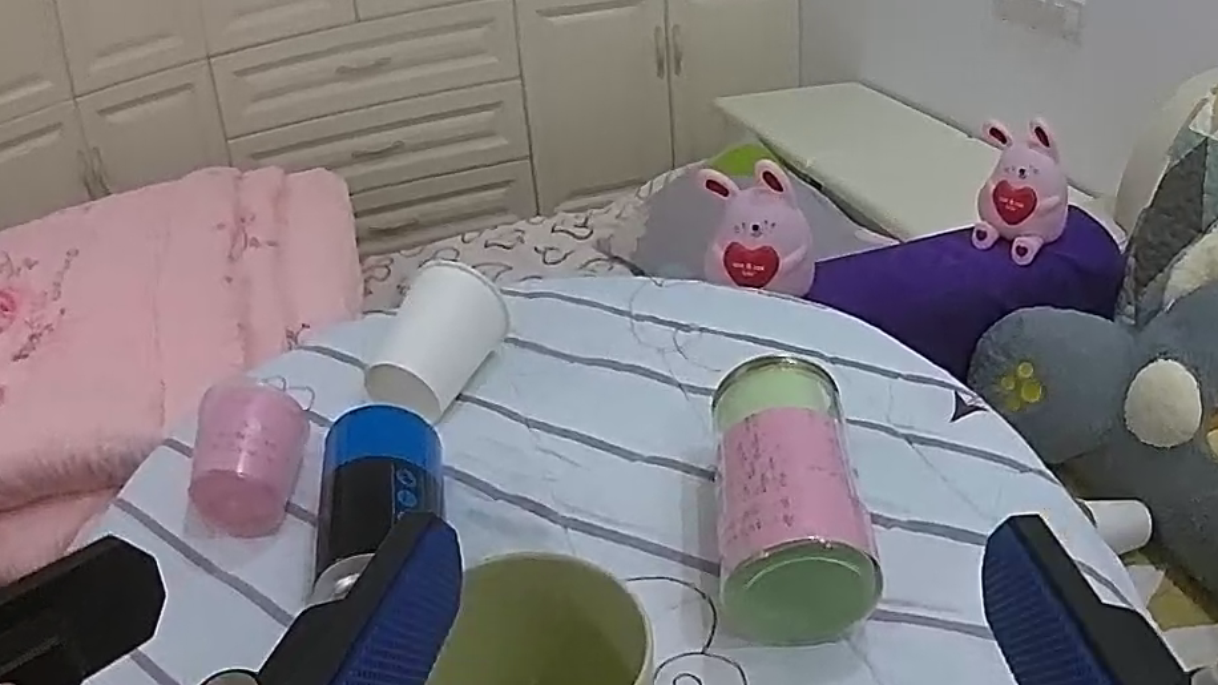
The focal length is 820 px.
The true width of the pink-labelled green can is sixty millimetres.
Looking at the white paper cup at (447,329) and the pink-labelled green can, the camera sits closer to the pink-labelled green can.
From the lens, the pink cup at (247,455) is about three hundred seventy-nine millimetres away.
